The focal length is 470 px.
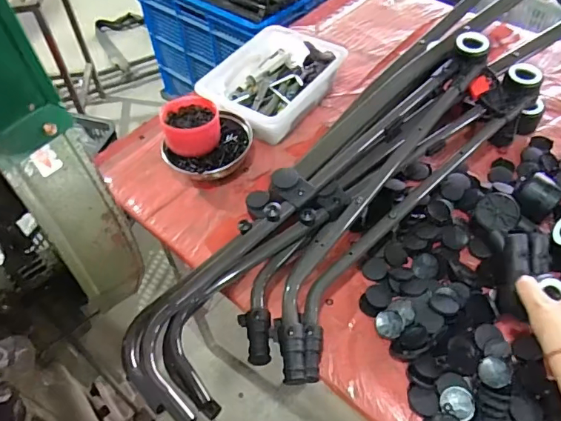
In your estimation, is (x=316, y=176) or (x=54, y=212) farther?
(x=316, y=176)

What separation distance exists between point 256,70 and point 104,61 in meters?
2.075

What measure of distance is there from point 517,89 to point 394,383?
493 millimetres

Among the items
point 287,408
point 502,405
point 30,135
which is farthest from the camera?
point 287,408

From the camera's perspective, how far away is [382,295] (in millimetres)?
624

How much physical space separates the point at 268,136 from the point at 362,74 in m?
0.267

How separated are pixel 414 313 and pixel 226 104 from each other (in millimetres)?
469

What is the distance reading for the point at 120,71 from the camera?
7.840 ft

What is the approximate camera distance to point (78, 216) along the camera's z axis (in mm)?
477

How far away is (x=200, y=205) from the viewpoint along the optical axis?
0.757 metres

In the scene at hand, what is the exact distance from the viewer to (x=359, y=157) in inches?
26.72

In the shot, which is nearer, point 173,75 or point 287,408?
point 287,408

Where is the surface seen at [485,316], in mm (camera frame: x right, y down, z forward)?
(257, 132, 592)

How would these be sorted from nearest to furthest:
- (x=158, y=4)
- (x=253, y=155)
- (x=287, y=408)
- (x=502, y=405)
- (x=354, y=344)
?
(x=502, y=405) → (x=354, y=344) → (x=253, y=155) → (x=287, y=408) → (x=158, y=4)

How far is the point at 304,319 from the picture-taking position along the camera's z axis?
560 millimetres

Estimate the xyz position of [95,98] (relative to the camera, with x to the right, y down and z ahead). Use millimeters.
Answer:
(-919, -553, 2345)

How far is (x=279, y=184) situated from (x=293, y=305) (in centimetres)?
16.7

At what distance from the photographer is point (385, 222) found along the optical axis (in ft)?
2.078

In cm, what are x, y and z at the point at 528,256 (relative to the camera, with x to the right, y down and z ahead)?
(29.3, 5.4, 56.1)

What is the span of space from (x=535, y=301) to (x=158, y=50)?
5.910 feet

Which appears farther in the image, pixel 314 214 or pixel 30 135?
pixel 314 214

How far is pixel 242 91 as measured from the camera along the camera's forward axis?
35.64 inches

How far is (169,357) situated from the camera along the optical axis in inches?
21.55
